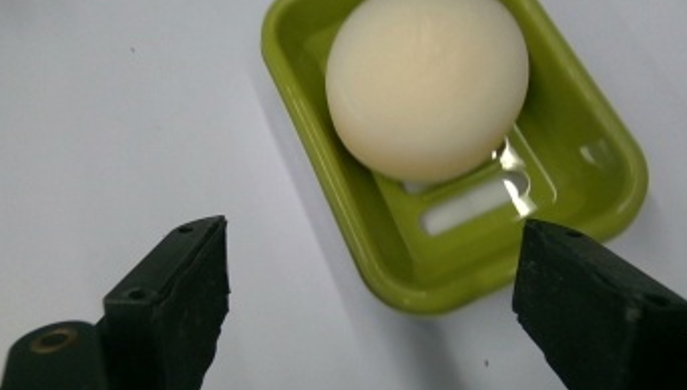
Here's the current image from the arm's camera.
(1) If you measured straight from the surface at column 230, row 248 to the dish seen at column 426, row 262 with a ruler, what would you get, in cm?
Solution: 8.0 centimetres.
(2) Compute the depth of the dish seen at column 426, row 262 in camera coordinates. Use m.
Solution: 0.159 metres.
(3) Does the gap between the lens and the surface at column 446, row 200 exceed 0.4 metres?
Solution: No.
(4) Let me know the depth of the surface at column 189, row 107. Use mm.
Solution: 200 millimetres.
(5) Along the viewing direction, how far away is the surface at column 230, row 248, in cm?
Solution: 18.0 centimetres.
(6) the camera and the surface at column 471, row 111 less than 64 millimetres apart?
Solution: No.
